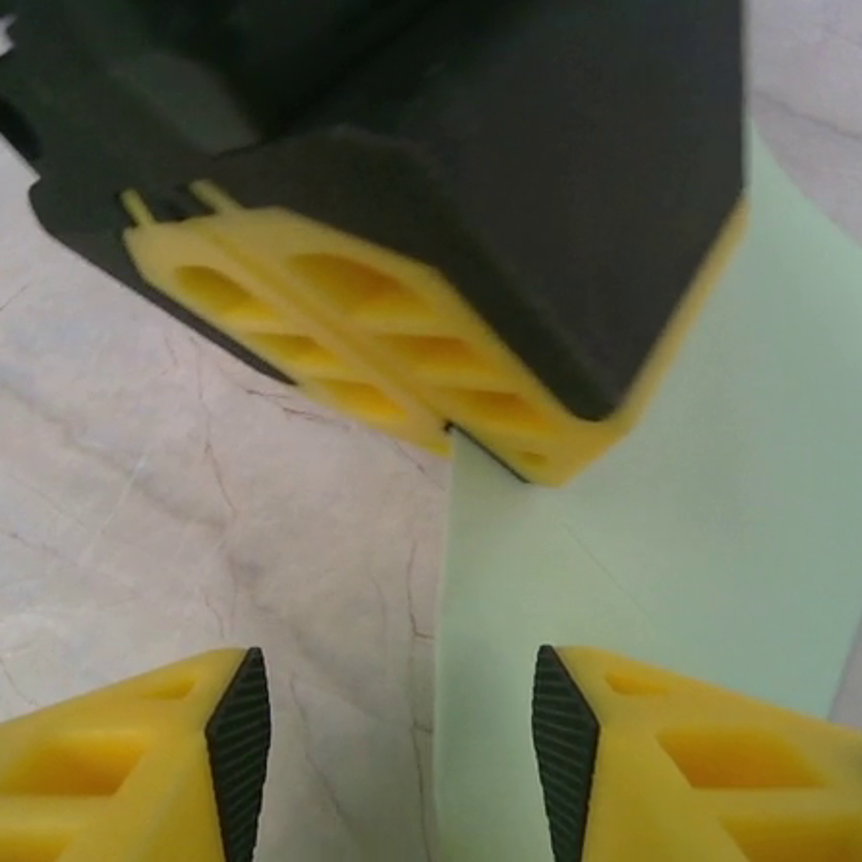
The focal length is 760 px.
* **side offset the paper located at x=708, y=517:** right 5.8 cm
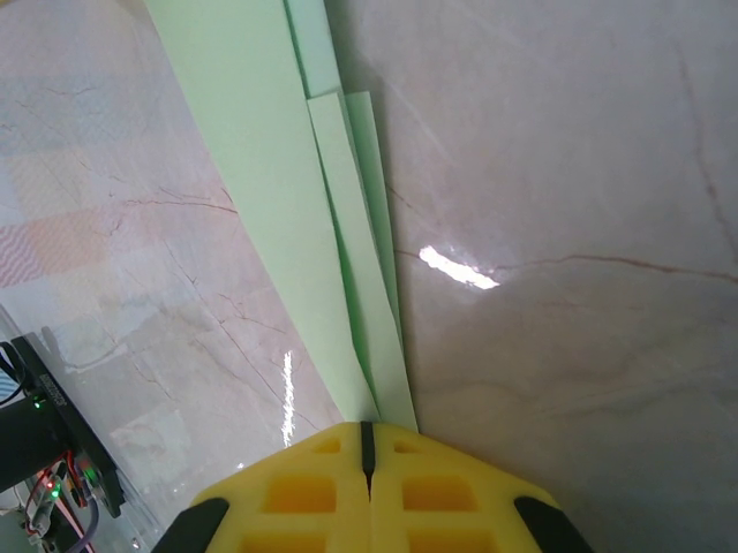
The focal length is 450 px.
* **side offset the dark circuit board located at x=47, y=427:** left 26.0 cm
